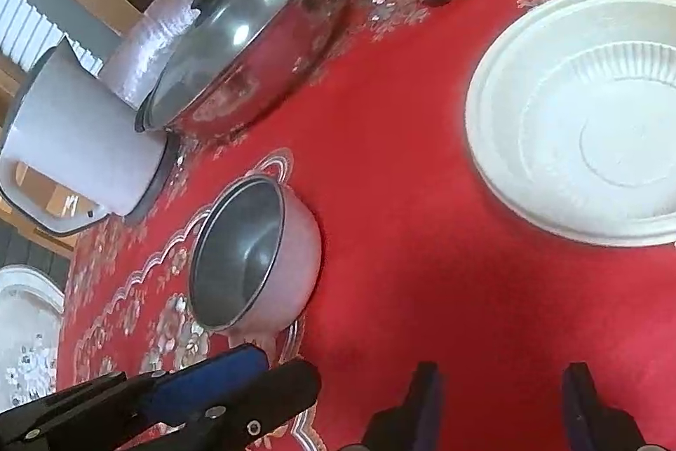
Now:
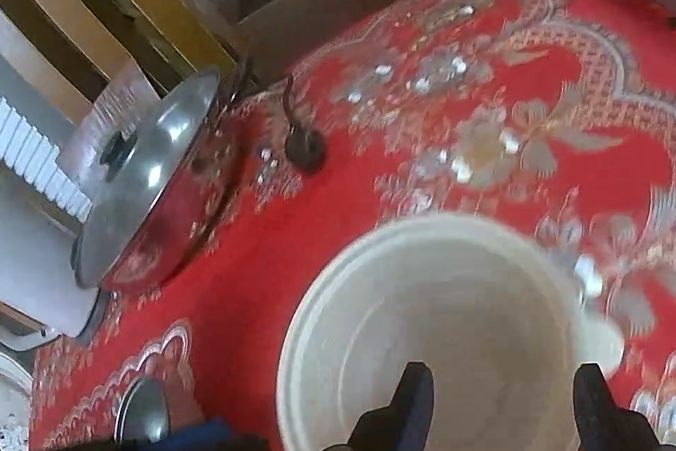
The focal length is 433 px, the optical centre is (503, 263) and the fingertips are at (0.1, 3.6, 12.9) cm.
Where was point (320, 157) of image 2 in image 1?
out of view
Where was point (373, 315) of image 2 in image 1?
[549, 81]
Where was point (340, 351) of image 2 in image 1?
[519, 111]
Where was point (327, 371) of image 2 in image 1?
[512, 126]
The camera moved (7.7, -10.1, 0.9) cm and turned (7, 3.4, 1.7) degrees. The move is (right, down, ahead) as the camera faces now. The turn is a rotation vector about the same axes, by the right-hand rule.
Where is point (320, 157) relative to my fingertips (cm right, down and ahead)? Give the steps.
In image 1: out of view, so can't triangulate
Depth ≈ 31.4 cm
Right of the camera ≈ -14.5 cm
Down from the camera ≈ -8.4 cm
Offset = (right, down, depth) − fingertips = (-14.5, -8.4, 31.4) − (0.1, 3.6, 12.9) = (-14.6, -12.0, 18.5) cm
If I closed now, would that point be between the fingertips? no
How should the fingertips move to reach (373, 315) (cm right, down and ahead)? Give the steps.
In image 1: (549, 81)
Lens distortion: too large to triangulate
Depth ≈ 21.8 cm
Right of the camera ≈ -6.8 cm
Down from the camera ≈ 2.7 cm
Offset = (right, down, depth) − fingertips = (-6.8, 2.7, 21.8) − (0.1, 3.6, 12.9) = (-6.9, -0.9, 8.9) cm
If I closed now, would that point be between the fingertips? no
